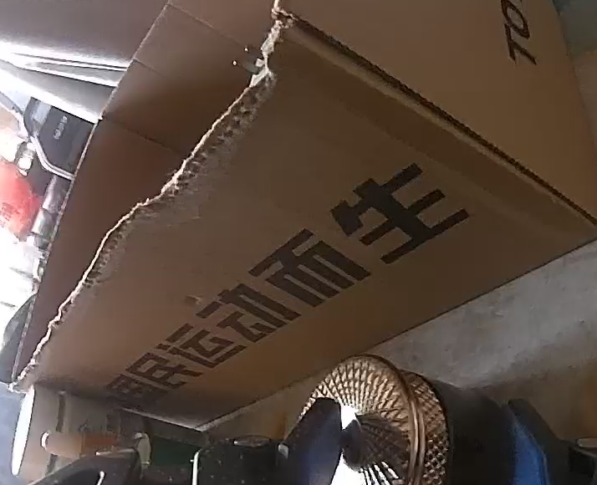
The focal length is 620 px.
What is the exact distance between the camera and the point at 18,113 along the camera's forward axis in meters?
2.216

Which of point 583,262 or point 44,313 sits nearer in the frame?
point 583,262

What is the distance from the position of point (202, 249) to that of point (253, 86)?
0.069m

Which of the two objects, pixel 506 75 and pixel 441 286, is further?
pixel 441 286

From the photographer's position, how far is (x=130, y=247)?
18.4 centimetres

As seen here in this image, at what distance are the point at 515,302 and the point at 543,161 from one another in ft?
0.173

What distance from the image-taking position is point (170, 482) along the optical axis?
91 mm

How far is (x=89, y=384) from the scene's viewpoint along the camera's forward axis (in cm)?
30.1

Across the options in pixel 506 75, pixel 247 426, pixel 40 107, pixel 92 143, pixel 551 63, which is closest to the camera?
pixel 506 75

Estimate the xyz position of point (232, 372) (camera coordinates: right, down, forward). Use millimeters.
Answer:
(-30, 57, 273)

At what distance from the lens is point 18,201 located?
1.943 meters

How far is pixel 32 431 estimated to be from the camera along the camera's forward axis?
11.24 inches

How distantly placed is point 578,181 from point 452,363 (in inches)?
2.98

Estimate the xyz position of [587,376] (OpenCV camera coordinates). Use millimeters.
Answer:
(78, 37, 154)

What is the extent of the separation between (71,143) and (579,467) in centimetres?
188.6

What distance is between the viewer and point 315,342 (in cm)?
23.9

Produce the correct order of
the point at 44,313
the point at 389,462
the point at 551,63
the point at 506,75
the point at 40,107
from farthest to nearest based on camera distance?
1. the point at 40,107
2. the point at 44,313
3. the point at 551,63
4. the point at 506,75
5. the point at 389,462

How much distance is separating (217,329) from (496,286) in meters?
0.103

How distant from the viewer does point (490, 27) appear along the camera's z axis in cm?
17.2

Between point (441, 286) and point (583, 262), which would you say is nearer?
point (583, 262)

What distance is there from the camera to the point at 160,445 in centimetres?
29.2

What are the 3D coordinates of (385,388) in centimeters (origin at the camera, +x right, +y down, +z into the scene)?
(1.9, 3.2, 13.6)

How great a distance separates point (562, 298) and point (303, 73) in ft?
0.341
